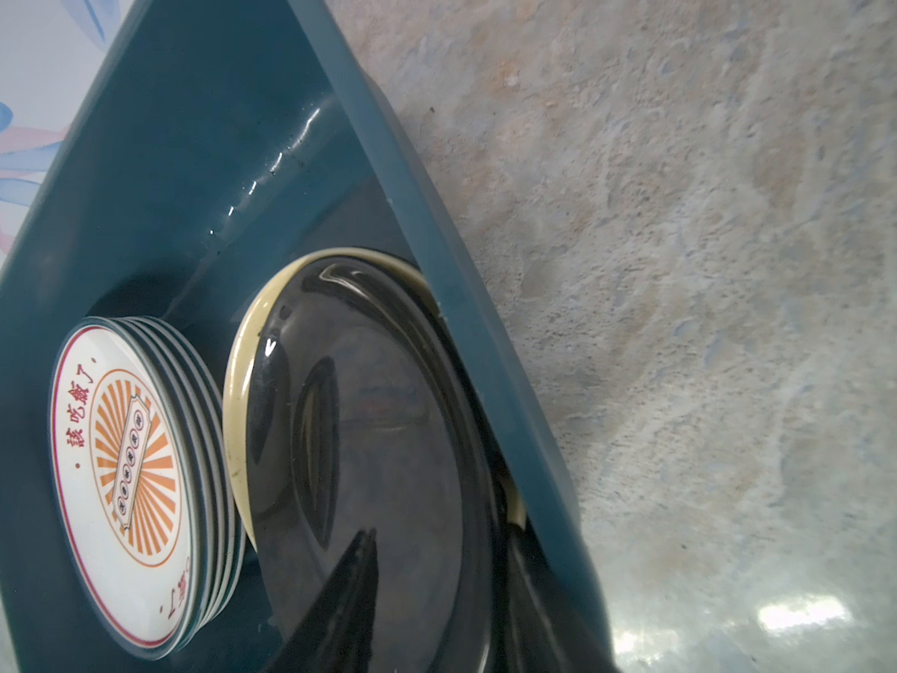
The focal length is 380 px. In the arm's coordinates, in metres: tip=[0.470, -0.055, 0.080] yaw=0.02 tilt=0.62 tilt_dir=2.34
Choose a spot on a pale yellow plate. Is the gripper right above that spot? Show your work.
Pale yellow plate: pixel (235, 373)
Going straight down, the gripper lands at: (522, 465)
Gap right in the picture ≈ -0.102 m
Gap up in the picture ≈ 0.034 m
Picture right, in the arm's axes = (cos(yaw), sin(yaw)) = (cos(0.02), sin(0.02)) = (1.000, 0.020)
Picture up, in the arm's axes = (-sin(yaw), cos(yaw)) = (-0.020, 1.000)
Move = gap right × picture right + gap up × picture up = -0.102 × (1.000, 0.020) + 0.034 × (-0.020, 1.000) = (-0.103, 0.032) m
New position = tip + move = (0.470, -0.055) + (-0.103, 0.032) = (0.367, -0.023) m
Distance to move = √((-0.103)² + 0.032²) = 0.108 m
Lined up (within 0.02 m)? 0.108 ≥ 0.02, so no
